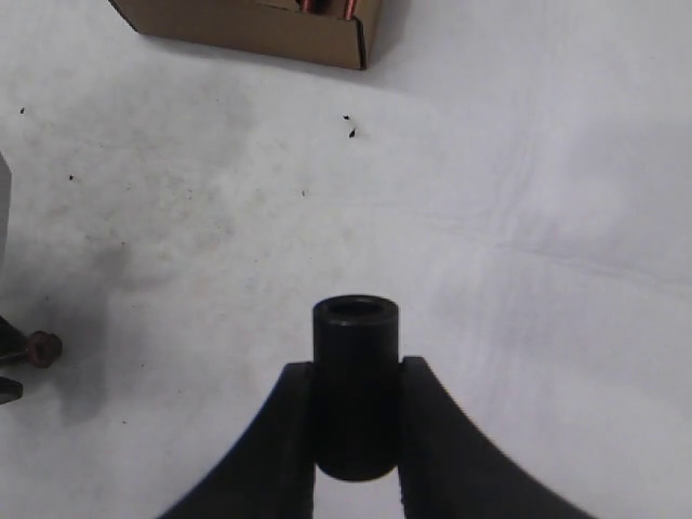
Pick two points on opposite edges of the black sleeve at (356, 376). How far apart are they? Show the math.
Physical size ≈ 3.6 cm
Edges: (356, 295), (356, 479)
Size in pixels = 479 - 295 = 184 px
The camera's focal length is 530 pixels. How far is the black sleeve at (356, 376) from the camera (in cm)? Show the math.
Depth = focal length * physical size / size in pixels = 530 * 3.6 / 184 = 10.4 cm
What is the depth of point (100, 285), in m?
0.291
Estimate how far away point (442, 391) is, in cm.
9.8
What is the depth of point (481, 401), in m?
0.269
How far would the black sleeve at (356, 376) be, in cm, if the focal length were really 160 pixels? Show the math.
Depth = focal length * physical size / size in pixels = 160 * 3.6 / 184 = 3.1 cm
